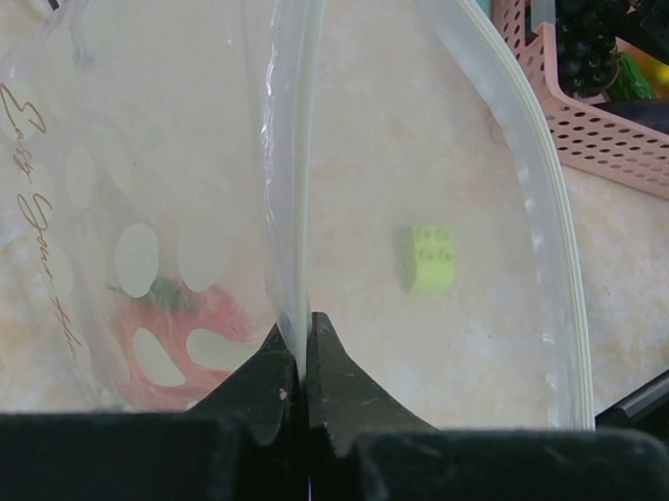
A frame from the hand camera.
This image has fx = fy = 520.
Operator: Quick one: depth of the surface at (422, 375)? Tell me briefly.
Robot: 37.9 cm or so.
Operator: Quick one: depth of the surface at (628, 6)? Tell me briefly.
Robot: 43.2 cm or so.
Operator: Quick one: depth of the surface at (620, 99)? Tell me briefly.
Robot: 52.7 cm or so.
